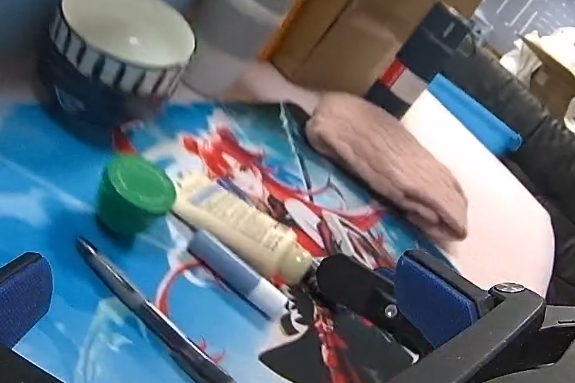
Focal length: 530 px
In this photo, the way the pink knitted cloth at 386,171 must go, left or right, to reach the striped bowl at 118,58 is left.
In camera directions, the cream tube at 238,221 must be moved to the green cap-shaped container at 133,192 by 64 millimeters to the left, 27 millimeters up and 60 millimeters back.
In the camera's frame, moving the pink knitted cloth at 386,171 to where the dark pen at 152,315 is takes 225 millimeters to the left, 56 millimeters down and 303 millimeters back.
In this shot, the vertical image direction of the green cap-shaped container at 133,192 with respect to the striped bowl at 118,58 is down.
